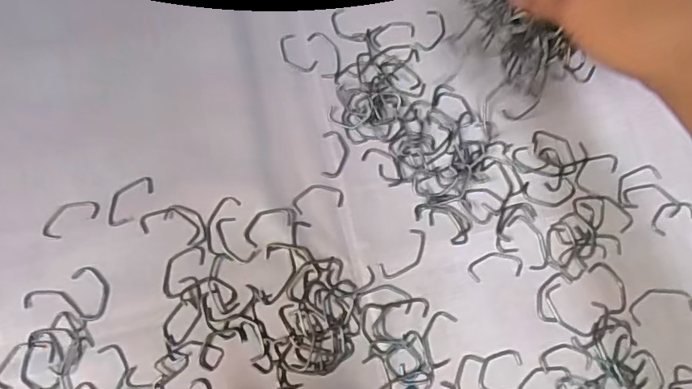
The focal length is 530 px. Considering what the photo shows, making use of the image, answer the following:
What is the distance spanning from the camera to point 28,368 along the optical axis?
33.2cm

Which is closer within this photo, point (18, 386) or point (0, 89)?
point (18, 386)

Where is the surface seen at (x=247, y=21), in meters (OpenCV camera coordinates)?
(-0.073, -0.129, 0.395)

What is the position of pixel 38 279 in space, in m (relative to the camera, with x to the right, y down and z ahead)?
(-0.201, 0.055, 0.347)

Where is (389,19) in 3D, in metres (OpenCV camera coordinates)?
(0.032, -0.131, 0.398)

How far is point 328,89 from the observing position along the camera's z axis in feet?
1.260

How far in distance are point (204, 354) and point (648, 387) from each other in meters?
0.283

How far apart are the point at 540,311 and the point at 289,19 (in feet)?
0.895

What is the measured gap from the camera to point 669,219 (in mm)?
365

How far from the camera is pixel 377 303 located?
349 millimetres

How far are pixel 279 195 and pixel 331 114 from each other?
7.0cm

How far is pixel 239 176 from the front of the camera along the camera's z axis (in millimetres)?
364

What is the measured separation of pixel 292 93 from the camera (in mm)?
383

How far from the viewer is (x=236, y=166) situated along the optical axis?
365mm

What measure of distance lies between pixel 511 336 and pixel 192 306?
0.683 ft

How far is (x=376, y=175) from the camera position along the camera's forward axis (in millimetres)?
370

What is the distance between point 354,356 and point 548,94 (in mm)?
231

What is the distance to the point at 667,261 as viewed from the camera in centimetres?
36.1

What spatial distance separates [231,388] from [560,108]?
0.298m
